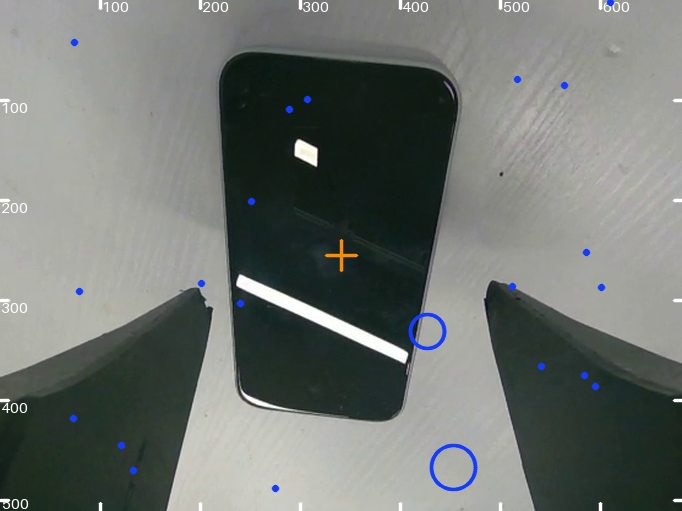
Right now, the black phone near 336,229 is 24mm from the gripper tips.
